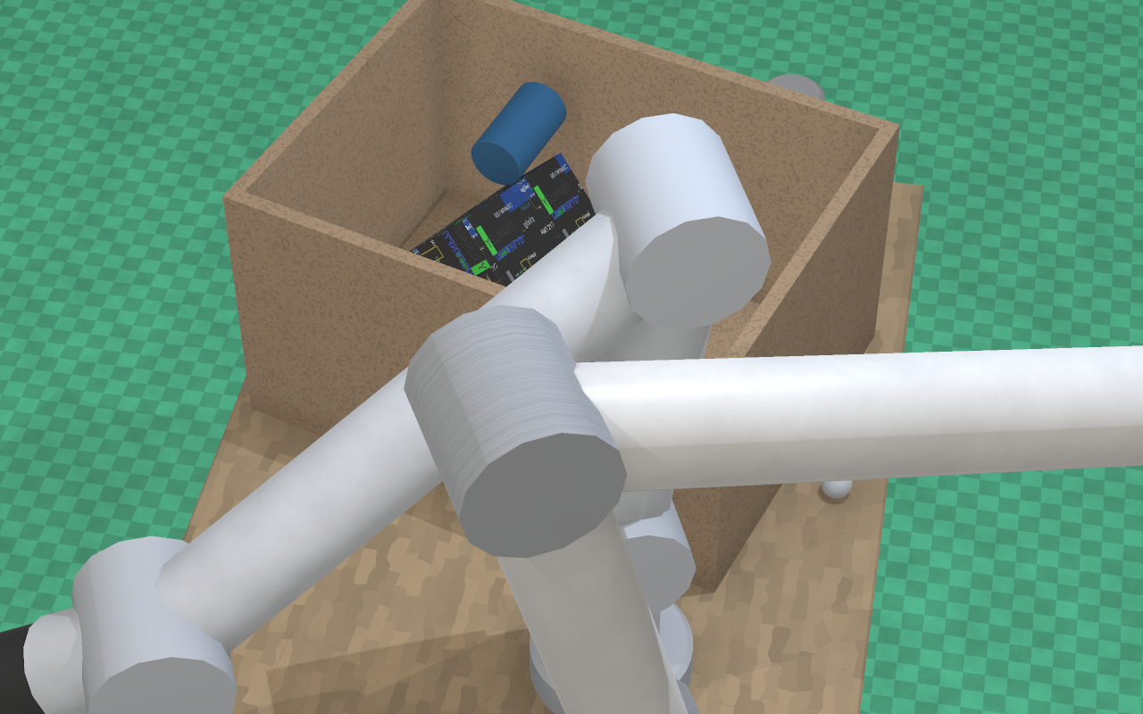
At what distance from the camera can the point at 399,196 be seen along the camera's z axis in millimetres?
2006

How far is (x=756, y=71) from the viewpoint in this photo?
3.37 metres

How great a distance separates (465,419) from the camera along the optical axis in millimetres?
1212

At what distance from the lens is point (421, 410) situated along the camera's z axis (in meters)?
1.25

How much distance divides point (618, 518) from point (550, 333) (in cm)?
33.7

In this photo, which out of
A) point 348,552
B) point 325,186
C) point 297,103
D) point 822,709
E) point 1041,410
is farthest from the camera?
point 297,103

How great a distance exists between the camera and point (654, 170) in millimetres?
1416

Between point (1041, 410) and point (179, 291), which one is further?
point (179, 291)

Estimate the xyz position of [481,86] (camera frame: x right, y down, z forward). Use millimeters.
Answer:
(-73, -219, 1986)

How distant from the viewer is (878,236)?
1871mm

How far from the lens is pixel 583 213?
192.9 centimetres

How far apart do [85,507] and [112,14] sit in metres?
0.93

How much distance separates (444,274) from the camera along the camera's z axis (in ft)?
5.59

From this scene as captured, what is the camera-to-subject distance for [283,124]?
328.8 centimetres

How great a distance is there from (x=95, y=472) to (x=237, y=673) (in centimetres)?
115.7

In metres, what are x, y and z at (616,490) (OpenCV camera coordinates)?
(0.023, 0.067, 1.236)

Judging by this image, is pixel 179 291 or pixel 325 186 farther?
pixel 179 291

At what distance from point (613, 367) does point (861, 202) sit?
576 mm

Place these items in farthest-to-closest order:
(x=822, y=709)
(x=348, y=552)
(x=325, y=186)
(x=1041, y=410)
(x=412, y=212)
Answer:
(x=412, y=212)
(x=325, y=186)
(x=822, y=709)
(x=348, y=552)
(x=1041, y=410)

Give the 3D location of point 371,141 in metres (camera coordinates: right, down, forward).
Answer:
(-0.157, -0.169, 1.924)

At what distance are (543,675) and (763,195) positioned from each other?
0.44 metres

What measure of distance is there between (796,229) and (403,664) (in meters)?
0.47
